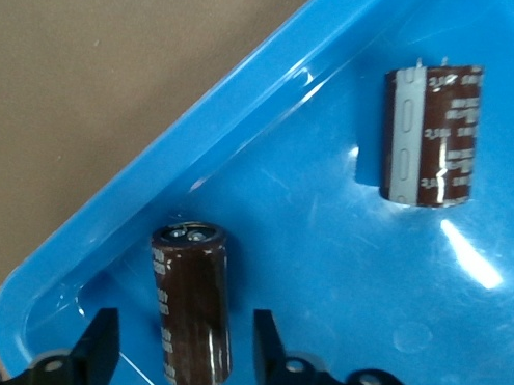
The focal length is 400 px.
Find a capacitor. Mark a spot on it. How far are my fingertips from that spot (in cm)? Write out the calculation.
Where the fingertips would meet: at (184, 343), depth ≈ 16.4 cm
Capacitor: at (189, 254), depth ≈ 14.5 cm
Ahead = object depth - fingertip depth = 14.5 - 16.4 = -1.9 cm
Right of the fingertips ≈ 0.3 cm
Down from the fingertips ≈ -3.9 cm
Straight-line distance = √(ahead² + right² + down²) = √((-1.9)² + 0.3² + (-3.9)²) = 4.3 cm
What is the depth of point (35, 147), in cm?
17.1
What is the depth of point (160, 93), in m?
0.16
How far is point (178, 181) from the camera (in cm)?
14.1
